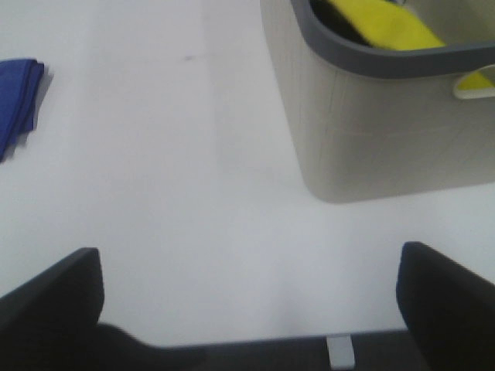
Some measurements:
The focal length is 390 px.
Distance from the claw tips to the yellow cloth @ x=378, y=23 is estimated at 28.4 centimeters.
